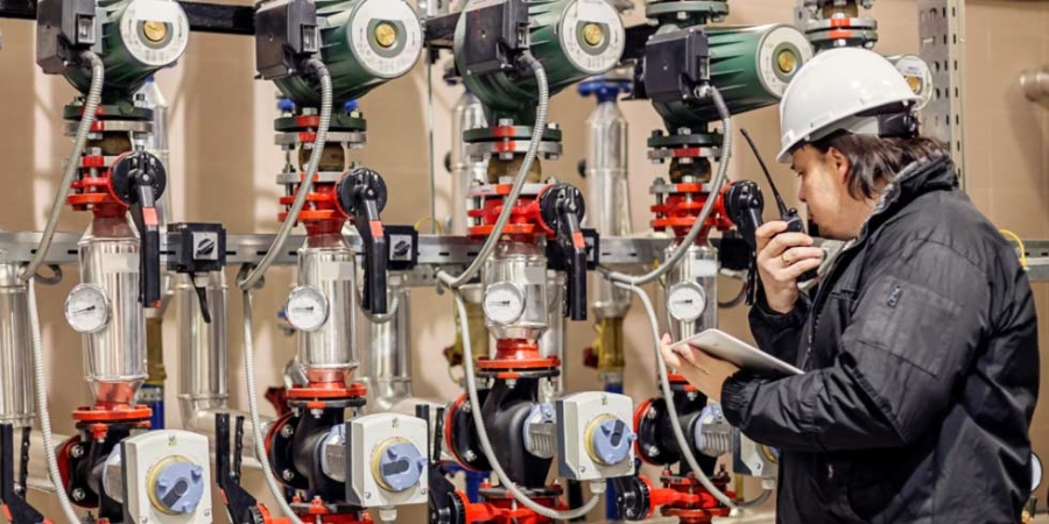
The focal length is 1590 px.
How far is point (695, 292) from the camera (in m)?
3.307
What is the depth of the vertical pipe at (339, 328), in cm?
295.7
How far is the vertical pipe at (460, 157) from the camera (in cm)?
389.5
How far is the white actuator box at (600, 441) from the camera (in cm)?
304.5
